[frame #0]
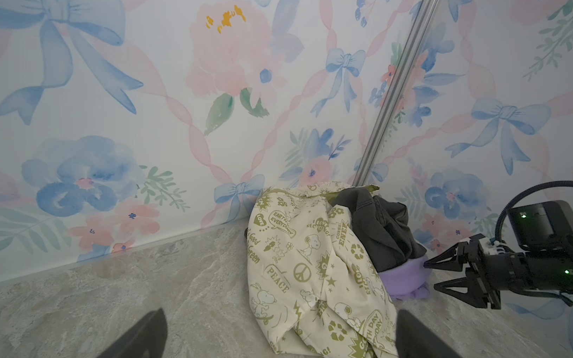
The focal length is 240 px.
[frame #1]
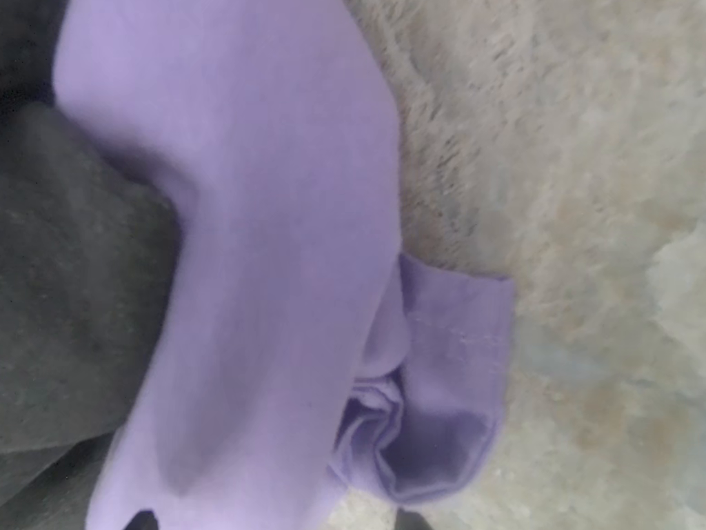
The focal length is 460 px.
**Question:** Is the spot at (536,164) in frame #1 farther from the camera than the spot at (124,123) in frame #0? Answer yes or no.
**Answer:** no

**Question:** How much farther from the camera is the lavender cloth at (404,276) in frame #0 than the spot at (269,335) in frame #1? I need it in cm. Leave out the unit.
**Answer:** 40.4

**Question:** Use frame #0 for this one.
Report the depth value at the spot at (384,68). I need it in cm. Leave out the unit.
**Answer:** 73.1

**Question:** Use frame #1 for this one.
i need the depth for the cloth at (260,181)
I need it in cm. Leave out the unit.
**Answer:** 8.0

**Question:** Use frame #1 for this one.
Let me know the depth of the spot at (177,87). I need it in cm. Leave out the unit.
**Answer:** 8.1

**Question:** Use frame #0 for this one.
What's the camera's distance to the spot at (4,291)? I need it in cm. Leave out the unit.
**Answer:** 34.1

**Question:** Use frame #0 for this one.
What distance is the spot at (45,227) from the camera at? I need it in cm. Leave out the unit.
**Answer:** 37.4

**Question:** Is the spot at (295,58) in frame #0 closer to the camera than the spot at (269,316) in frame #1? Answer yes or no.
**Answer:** no

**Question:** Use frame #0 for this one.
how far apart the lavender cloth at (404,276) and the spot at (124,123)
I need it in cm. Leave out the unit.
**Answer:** 59.0

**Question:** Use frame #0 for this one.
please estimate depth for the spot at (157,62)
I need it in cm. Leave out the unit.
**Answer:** 37.8

